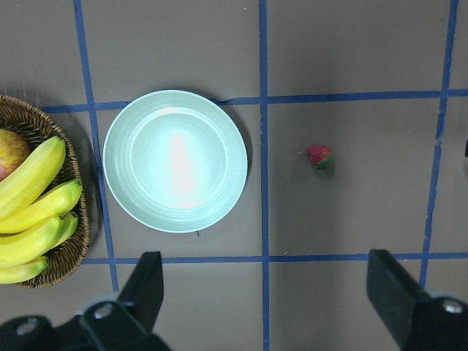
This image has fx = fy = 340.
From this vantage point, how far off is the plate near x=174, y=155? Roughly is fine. It's 19 inches away.
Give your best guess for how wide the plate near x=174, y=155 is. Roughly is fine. Approximately 8 inches.
